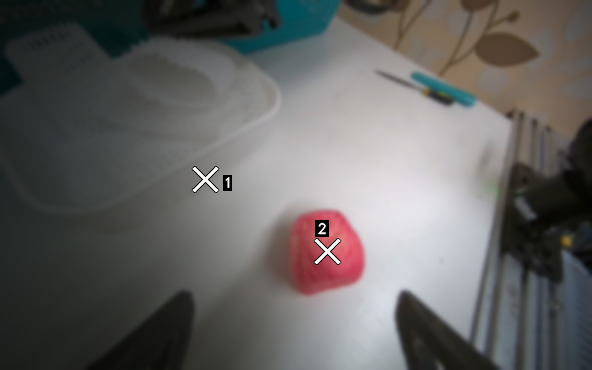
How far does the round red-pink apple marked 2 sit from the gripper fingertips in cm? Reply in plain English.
7.5 centimetres.
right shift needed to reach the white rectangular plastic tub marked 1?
No.
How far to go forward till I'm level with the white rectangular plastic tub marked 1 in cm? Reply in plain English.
Something like 15.3 centimetres.
